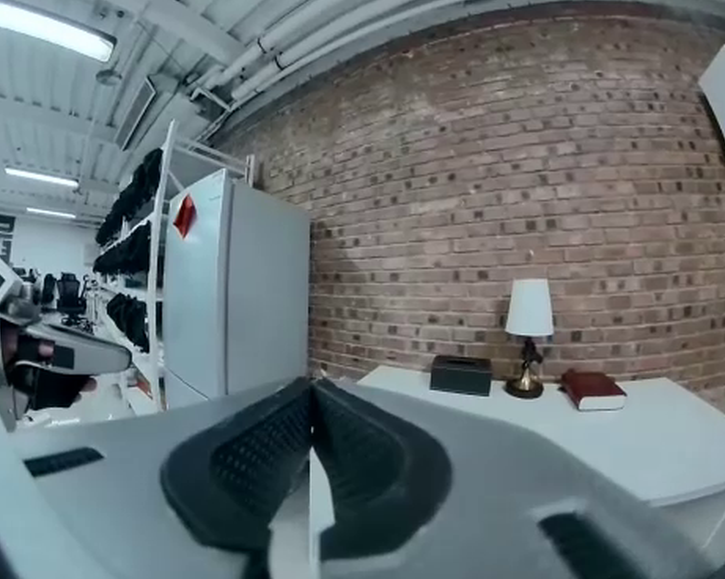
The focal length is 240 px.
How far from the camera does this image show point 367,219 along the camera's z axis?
3.601ft

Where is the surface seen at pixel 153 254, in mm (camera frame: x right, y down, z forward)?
(-982, -149, 844)

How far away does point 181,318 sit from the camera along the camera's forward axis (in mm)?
782

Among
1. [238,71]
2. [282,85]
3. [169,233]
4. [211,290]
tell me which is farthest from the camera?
[282,85]

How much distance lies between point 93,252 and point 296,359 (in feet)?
18.36

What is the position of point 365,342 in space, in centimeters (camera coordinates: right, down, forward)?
(1.8, 24.6, 111.5)

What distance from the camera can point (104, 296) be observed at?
1.65 metres

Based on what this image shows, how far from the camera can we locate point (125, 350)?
15.2 cm

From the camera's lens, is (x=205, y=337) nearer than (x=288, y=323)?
Yes

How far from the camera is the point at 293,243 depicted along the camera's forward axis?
3.420 ft

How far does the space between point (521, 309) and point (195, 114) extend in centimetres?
247.7

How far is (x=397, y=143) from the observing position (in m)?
1.01

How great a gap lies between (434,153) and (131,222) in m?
2.12

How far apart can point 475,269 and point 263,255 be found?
0.83 m

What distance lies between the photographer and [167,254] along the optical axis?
0.84 metres

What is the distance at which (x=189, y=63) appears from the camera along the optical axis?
1.05 m

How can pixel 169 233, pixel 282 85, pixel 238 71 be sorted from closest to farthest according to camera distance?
pixel 169 233
pixel 238 71
pixel 282 85

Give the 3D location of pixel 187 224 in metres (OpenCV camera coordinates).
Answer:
(-0.680, -0.250, 0.747)

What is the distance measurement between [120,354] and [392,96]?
1.41 metres

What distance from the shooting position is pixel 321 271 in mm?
1213

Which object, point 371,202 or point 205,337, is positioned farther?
point 371,202

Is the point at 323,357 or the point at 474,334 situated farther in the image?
the point at 323,357

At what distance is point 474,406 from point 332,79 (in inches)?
70.04
